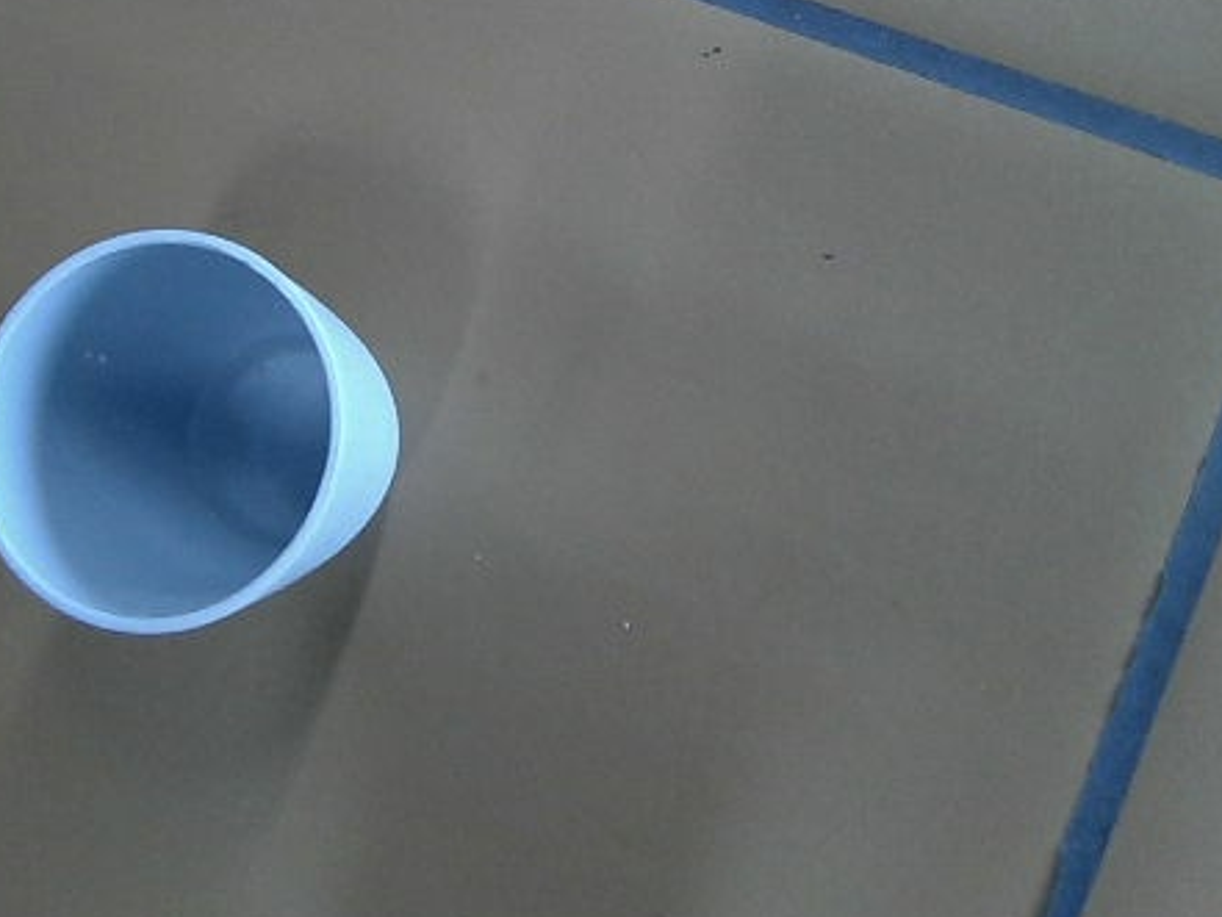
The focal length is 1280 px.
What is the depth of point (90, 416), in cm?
29.9
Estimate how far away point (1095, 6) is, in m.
0.34
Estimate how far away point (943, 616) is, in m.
0.32
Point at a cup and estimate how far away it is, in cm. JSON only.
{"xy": [189, 430], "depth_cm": 34.4}
